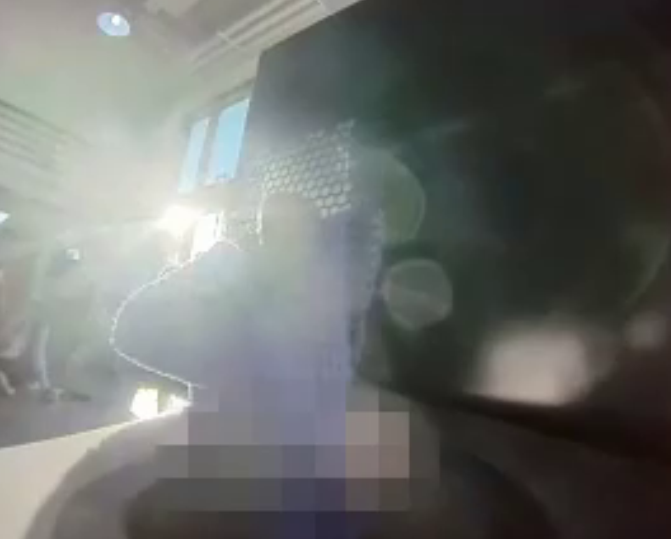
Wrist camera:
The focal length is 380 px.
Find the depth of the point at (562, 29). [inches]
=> 3.8 inches.
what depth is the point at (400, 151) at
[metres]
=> 0.122 metres.
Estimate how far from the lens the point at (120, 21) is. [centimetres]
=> 460.0 centimetres.
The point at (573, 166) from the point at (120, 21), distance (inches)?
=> 265.8 inches.
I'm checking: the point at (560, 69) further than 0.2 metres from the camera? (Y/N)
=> N.
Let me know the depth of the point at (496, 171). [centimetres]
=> 10.1 centimetres.
